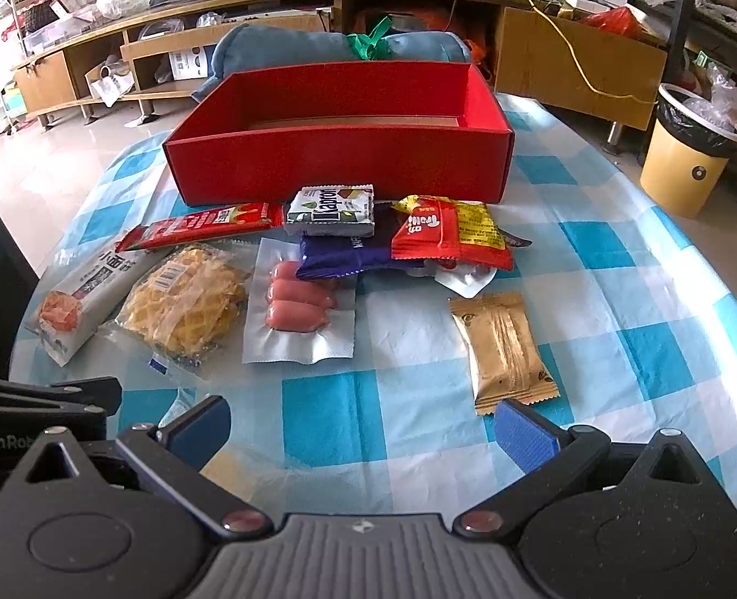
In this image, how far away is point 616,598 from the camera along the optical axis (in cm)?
3.3

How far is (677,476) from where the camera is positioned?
6.6cm

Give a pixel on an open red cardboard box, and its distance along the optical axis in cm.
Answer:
(336, 169), 30.6 cm

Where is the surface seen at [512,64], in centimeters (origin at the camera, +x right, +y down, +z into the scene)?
(34.2, -55.5, 79.7)

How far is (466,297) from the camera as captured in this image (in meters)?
0.23

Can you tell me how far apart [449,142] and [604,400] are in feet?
0.68

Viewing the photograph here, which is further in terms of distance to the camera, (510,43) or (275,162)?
(510,43)

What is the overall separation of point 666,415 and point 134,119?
1.57m

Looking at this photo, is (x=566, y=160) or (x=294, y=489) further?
(x=566, y=160)

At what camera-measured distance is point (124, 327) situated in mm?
224

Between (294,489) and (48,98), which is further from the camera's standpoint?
(48,98)

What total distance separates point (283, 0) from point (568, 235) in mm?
1010

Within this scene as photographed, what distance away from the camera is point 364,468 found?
19.8 centimetres

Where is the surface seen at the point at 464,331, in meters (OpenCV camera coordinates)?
(0.057, 0.019, 0.237)

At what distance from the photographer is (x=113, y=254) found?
28.3cm

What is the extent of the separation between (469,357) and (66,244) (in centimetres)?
39.1

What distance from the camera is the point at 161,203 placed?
1.136 feet

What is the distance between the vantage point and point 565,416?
20.7 centimetres
